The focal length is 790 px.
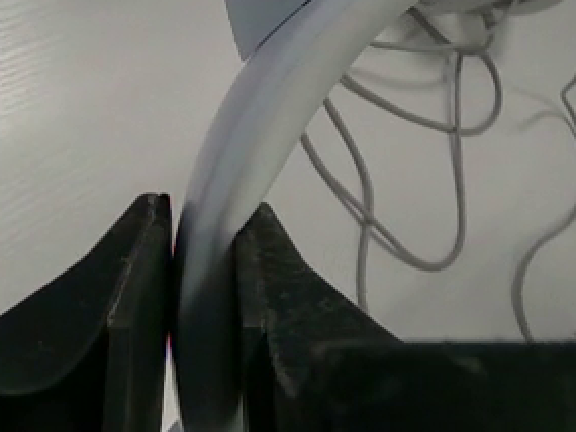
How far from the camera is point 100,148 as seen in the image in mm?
373

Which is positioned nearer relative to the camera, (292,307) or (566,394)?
(566,394)

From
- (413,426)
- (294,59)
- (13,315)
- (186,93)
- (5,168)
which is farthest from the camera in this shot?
(186,93)

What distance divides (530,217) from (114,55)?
1.066ft

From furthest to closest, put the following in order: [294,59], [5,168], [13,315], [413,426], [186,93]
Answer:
[186,93] → [5,168] → [294,59] → [13,315] → [413,426]

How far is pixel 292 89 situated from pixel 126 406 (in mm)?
55

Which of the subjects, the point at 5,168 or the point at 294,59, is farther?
the point at 5,168

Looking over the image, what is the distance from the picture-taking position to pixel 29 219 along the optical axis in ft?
1.124

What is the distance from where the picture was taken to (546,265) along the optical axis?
56.7 cm

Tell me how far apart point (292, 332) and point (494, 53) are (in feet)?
1.809

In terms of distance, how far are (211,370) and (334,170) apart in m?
0.344

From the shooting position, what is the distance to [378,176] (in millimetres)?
486

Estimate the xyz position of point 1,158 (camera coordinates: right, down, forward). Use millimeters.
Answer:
(-127, -25, 341)

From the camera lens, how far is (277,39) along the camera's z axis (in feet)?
0.397

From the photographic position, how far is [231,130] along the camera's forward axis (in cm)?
12.2

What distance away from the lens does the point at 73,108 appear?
368 mm

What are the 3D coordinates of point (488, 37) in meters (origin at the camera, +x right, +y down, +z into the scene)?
(0.134, -0.121, 0.533)

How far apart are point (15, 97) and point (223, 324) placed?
263 mm

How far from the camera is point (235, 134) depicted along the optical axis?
12.2 cm

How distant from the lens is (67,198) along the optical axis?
35.7 cm

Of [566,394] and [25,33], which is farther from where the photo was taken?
[25,33]

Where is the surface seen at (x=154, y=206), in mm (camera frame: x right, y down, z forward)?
(-23, -2, 137)

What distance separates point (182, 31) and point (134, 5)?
31 mm
